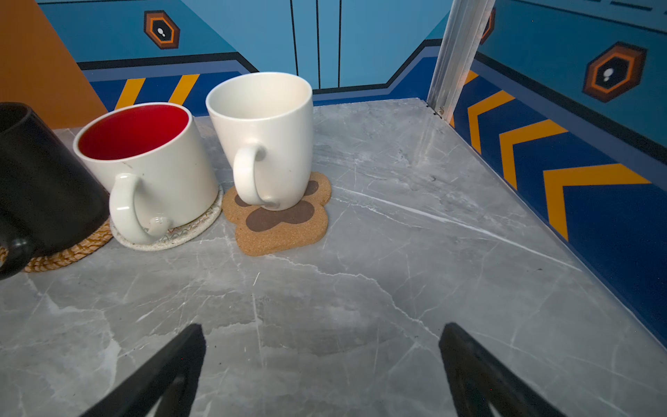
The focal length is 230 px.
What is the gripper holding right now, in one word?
Nothing
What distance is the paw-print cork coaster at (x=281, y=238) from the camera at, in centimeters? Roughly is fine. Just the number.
22
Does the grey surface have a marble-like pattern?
Yes, it has pale veins running across it like marble.
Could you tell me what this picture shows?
Three mugs sit on different coasters on a grey marbled surface, with blue patterned panels behind and to the right and two dark gripper fingers in the foreground.
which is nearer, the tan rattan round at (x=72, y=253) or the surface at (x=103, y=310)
surface at (x=103, y=310)
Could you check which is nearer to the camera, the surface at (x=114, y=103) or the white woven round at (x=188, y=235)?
white woven round at (x=188, y=235)
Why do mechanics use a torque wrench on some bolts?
It lets them tighten a bolt to a set torque, so it is neither too loose nor overtightened.
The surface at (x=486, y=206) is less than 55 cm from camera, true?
yes
